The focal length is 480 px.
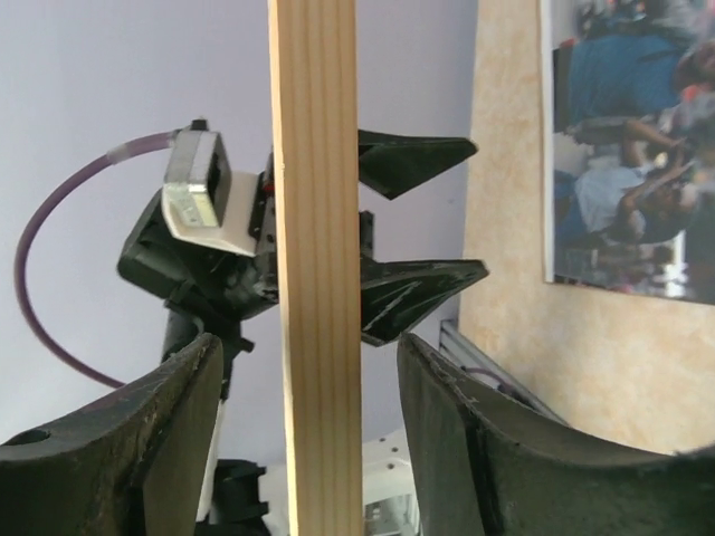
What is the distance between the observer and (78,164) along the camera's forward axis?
2.176 ft

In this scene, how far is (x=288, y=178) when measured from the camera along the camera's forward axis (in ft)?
0.404

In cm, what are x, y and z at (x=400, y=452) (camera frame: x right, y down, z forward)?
(4.6, 20.2, 53.1)

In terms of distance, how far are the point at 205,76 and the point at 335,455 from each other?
0.664m

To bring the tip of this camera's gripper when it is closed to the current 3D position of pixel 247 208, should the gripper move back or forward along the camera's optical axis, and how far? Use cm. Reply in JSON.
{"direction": "forward", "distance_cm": 14.0}

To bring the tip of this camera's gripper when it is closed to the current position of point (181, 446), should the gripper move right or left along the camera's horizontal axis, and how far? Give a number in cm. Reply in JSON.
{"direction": "left", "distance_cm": 2.1}

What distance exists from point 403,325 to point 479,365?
19.10 inches

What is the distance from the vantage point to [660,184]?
414 mm

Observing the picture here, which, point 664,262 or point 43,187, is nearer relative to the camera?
point 664,262

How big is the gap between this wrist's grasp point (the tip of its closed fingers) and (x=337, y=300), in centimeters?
2.3

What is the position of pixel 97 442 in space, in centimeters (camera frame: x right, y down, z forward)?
(-3.6, 2.4, 6.3)

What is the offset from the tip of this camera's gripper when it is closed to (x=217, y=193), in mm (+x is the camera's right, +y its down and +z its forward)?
(-63, -63, 116)

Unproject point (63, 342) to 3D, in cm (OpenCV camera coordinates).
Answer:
(-45.6, 11.5, 71.2)

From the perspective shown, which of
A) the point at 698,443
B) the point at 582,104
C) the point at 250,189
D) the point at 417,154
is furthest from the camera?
the point at 582,104

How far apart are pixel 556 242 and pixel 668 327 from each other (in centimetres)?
15.8

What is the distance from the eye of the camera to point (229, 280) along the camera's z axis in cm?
35.5

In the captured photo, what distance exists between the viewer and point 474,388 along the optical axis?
99 millimetres

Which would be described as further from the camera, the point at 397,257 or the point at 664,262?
the point at 397,257

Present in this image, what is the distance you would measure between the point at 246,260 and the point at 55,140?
1.639 ft

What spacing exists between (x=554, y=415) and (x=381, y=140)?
0.413 m

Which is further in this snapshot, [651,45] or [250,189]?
[651,45]

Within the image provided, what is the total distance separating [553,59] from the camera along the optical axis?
0.540m

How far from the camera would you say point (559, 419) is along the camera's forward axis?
1.839 feet

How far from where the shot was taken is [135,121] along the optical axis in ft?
2.189

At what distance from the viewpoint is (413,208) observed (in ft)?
2.629

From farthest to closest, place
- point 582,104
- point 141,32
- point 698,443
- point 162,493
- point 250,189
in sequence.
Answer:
point 141,32, point 582,104, point 698,443, point 250,189, point 162,493

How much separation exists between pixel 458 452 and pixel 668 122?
42.2 cm
